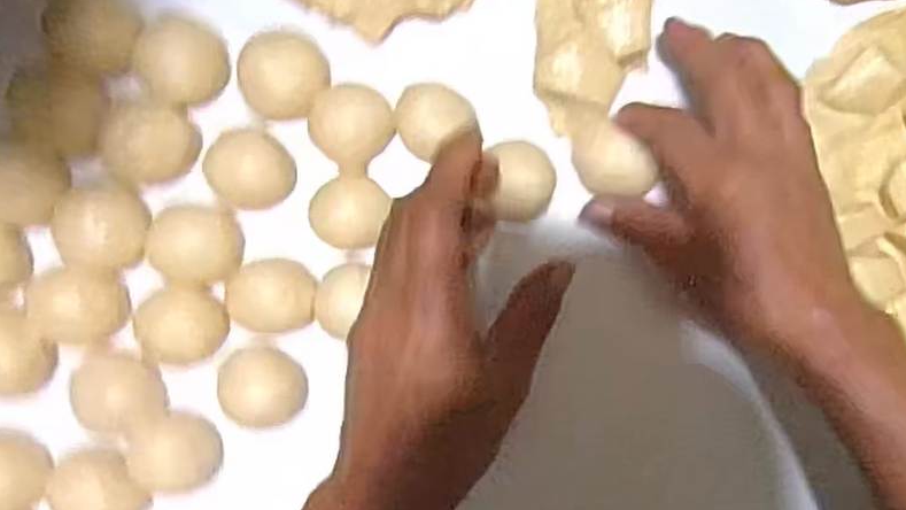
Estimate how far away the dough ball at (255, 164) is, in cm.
43.8
